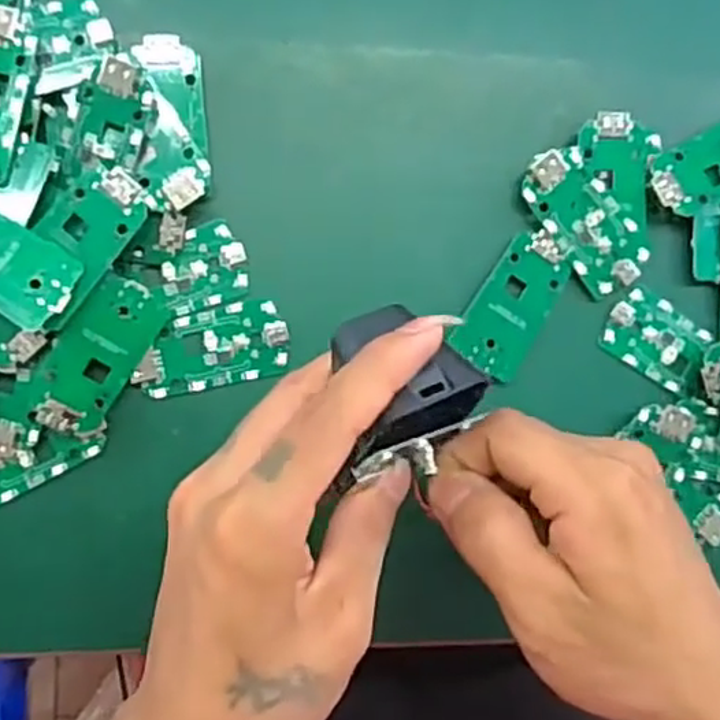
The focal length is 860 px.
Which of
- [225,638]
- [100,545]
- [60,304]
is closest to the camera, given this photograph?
[225,638]

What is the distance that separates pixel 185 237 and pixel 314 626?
0.168 meters

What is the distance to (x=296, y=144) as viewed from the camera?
0.355 m

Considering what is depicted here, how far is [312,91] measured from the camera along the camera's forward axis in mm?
355

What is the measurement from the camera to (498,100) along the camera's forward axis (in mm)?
360

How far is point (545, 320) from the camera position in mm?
362

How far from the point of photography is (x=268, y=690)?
241 mm

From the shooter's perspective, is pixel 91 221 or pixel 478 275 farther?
pixel 478 275

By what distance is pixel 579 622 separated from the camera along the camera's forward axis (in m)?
0.255

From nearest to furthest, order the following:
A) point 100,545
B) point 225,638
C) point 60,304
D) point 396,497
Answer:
point 225,638 < point 396,497 < point 60,304 < point 100,545

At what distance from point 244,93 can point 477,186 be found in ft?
0.337

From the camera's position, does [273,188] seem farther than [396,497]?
Yes

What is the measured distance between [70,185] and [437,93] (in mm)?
153

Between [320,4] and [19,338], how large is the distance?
182mm

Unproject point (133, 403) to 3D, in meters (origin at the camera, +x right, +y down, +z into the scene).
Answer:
(-0.091, 0.017, 0.342)

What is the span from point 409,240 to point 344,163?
1.65 inches

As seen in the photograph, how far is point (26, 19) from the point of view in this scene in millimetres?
322

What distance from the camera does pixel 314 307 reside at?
0.353 metres

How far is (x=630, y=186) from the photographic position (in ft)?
1.190

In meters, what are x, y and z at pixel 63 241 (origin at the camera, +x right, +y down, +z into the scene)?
(-0.111, -0.044, 0.321)

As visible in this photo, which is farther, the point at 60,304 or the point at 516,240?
the point at 516,240

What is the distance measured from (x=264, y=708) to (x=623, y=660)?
0.350 feet

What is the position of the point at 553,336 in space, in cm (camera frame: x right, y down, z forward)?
(8.2, -1.0, 36.4)
